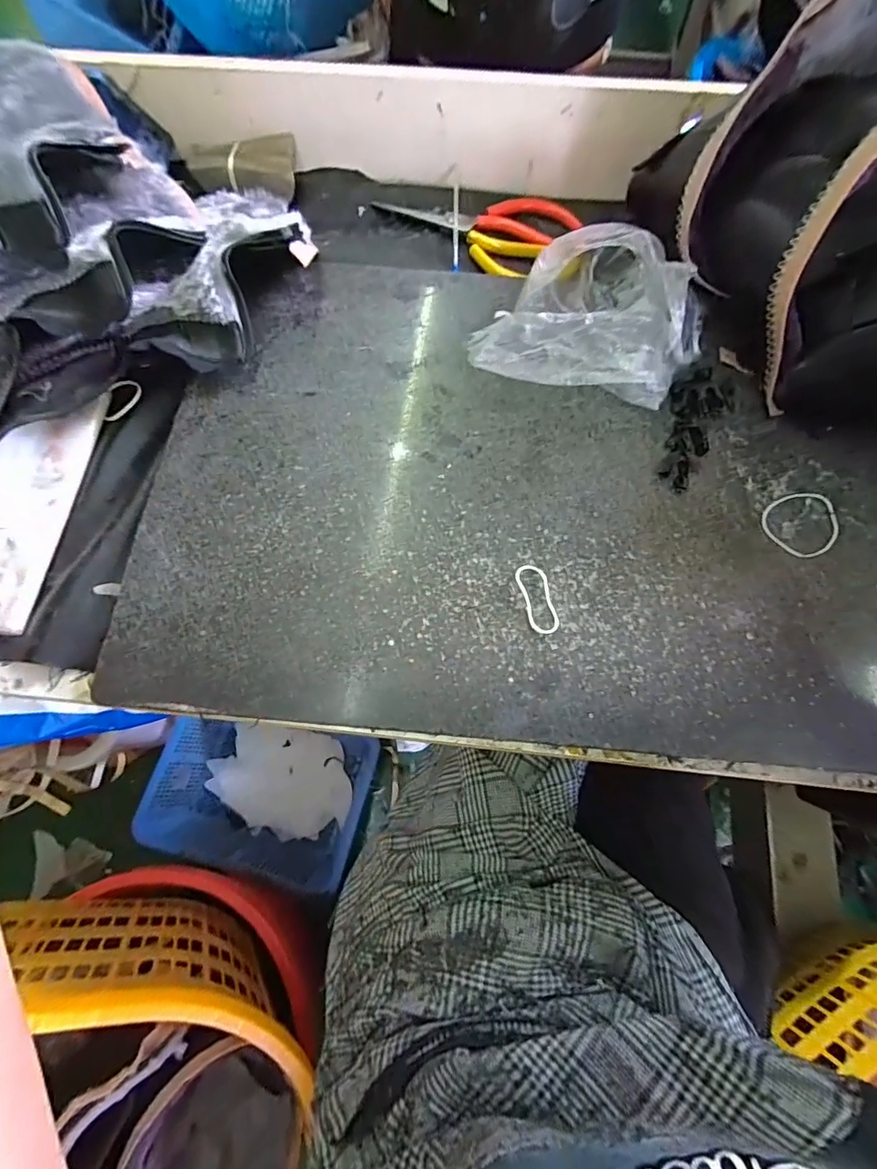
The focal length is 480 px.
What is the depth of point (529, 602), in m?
0.330
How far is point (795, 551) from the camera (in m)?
0.349
